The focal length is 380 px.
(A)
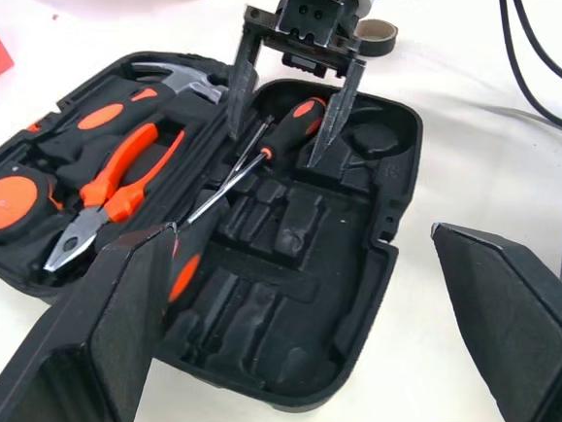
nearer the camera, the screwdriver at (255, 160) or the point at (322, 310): The point at (322, 310)
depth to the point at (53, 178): 26 centimeters
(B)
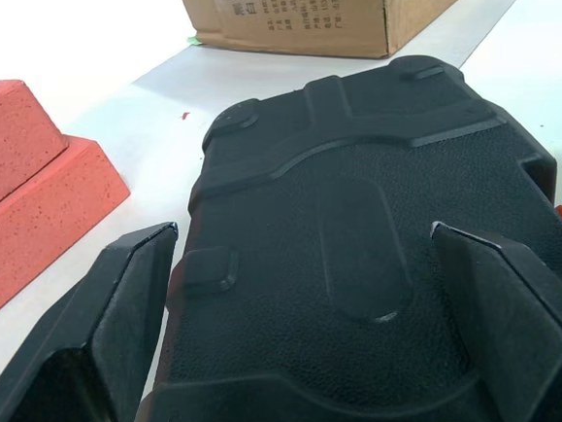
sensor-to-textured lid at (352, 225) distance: 11 centimeters
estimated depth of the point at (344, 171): 13 centimeters
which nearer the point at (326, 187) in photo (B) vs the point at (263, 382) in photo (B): The point at (263, 382) in photo (B)
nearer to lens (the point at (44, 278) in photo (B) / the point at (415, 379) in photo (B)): The point at (415, 379) in photo (B)
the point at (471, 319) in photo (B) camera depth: 8 centimeters
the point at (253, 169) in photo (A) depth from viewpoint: 27 centimeters
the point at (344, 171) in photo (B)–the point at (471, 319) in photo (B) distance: 6 centimeters
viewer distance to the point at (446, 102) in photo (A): 35 centimeters
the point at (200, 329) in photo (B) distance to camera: 10 centimeters
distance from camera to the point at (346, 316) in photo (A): 21 centimeters
